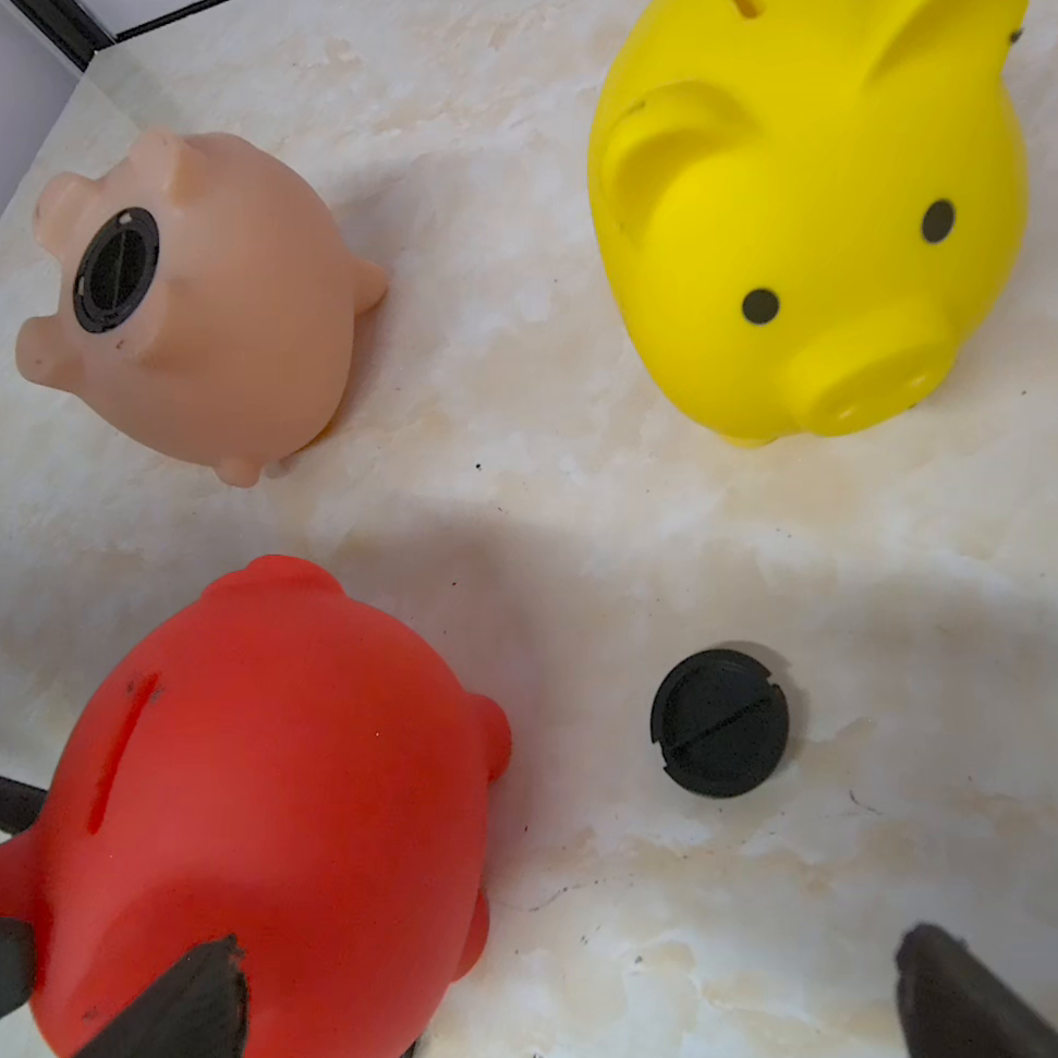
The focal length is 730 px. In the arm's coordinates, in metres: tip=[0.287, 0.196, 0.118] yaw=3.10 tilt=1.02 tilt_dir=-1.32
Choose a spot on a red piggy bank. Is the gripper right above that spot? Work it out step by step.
Red piggy bank: pixel (284, 756)
Going straight down, the gripper lands at: (754, 980)
Gap right in the picture ≈ -0.074 m
Gap up in the picture ≈ 0.038 m
Picture right, in the arm's axes = (cos(yaw), sin(yaw)) = (cos(3.10), sin(3.10)) = (-0.999, 0.042)
Picture up, in the arm's axes = (-sin(yaw), cos(yaw)) = (-0.042, -0.999)
Move = gap right × picture right + gap up × picture up = -0.074 × (-0.999, 0.042) + 0.038 × (-0.042, -0.999) = (0.072, -0.041) m
New position = tip + move = (0.287, 0.196) + (0.072, -0.041) = (0.359, 0.155) m
Length of the move = √(0.072² + (-0.041)²) = 0.083 m
Lined up (within 0.02 m)? 0.083 ≥ 0.02, so no
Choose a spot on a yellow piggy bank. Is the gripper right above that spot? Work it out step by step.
Yellow piggy bank: pixel (807, 184)
Going straight down, the gripper lands at: (754, 980)
Gap right in the picture ≈ 0.047 m
Gap up in the picture ≈ 0.133 m
Picture right, in the arm's axes = (cos(yaw), sin(yaw)) = (cos(3.10), sin(3.10)) = (-0.999, 0.042)
Picture up, in the arm's axes = (-sin(yaw), cos(yaw)) = (-0.042, -0.999)
Move = gap right × picture right + gap up × picture up = 0.047 × (-0.999, 0.042) + 0.133 × (-0.042, -0.999) = (-0.053, -0.131) m
New position = tip + move = (0.287, 0.196) + (-0.053, -0.131) = (0.234, 0.065) m
Length of the move = √((-0.053)² + (-0.131)²) = 0.141 m
Lined up (within 0.02 m)? 0.141 ≥ 0.02, so no
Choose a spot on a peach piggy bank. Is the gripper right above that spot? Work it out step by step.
Peach piggy bank: pixel (197, 333)
Going straight down, the gripper lands at: (754, 980)
Gap right in the picture ≈ -0.143 m
Gap up in the picture ≈ 0.174 m
Picture right, in the arm's axes = (cos(yaw), sin(yaw)) = (cos(3.10), sin(3.10)) = (-0.999, 0.042)
Picture up, in the arm's axes = (-sin(yaw), cos(yaw)) = (-0.042, -0.999)
Move = gap right × picture right + gap up × picture up = -0.143 × (-0.999, 0.042) + 0.174 × (-0.042, -0.999) = (0.136, -0.180) m
New position = tip + move = (0.287, 0.196) + (0.136, -0.180) = (0.423, 0.016) m
Length of the move = √(0.136² + (-0.180)²) = 0.226 m
Lined up (within 0.02 m)? 0.226 ≥ 0.02, so no
